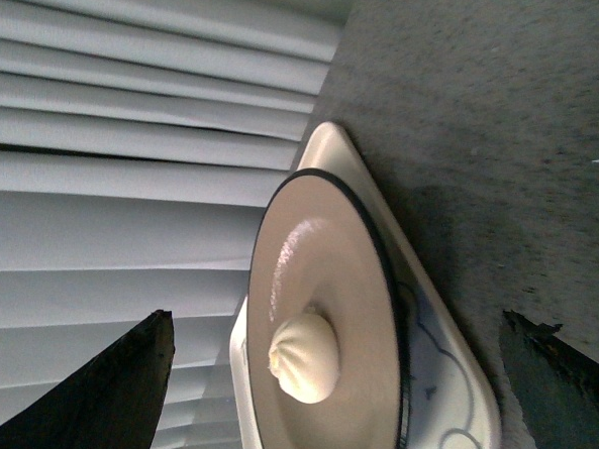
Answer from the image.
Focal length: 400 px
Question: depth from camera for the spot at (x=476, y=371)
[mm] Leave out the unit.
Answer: 185

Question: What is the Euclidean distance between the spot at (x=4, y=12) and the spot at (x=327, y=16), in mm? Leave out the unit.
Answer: 243

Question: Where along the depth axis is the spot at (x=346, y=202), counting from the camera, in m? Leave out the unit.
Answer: 0.220

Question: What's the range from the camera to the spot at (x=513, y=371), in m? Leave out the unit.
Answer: 0.094

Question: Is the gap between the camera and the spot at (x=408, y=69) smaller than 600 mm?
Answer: Yes

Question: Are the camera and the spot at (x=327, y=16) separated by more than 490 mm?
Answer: No

